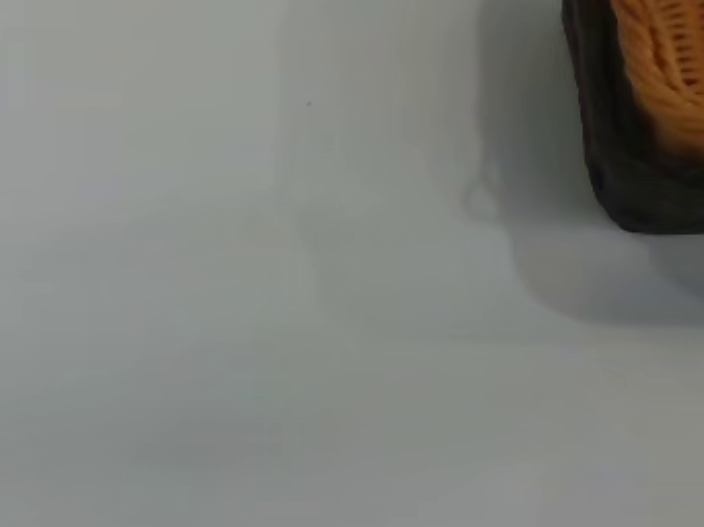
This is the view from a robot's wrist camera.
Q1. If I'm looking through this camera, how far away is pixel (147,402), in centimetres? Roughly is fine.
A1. Looks like 49 cm.

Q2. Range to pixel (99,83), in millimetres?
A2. 570 mm, roughly.

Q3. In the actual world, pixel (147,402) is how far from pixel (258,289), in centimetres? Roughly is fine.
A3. About 7 cm.

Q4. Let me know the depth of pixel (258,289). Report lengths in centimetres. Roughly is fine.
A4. 53 cm or so.

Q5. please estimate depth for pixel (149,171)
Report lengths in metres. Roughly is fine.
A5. About 0.55 m.

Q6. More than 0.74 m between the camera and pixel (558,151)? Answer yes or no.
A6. No.

